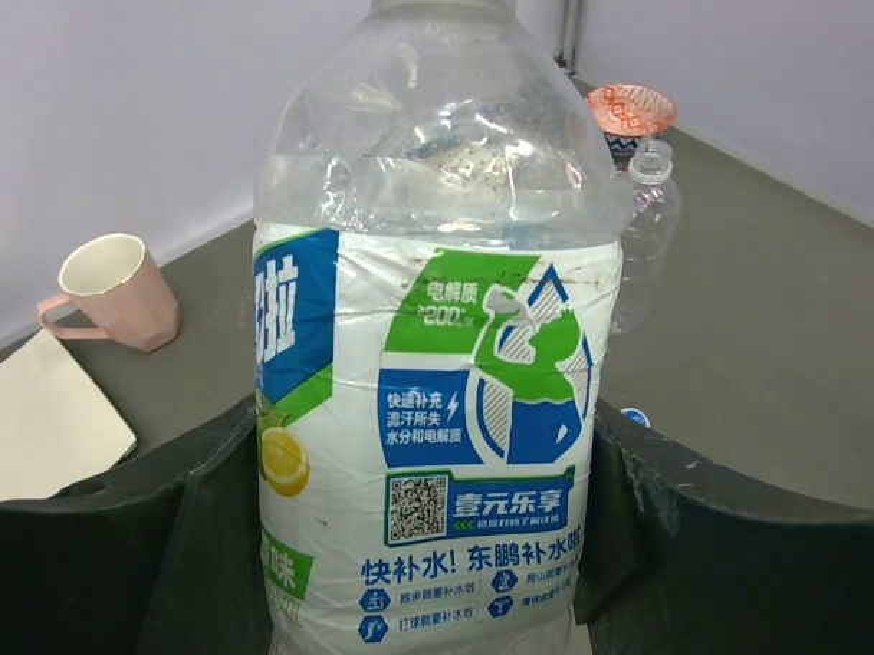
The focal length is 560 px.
### How much do the fingers need to go left or right to get in line with the bottle @ (444, 203) in cm? Tell me briefly.
0.3cm right to line up with the bottle @ (444, 203).

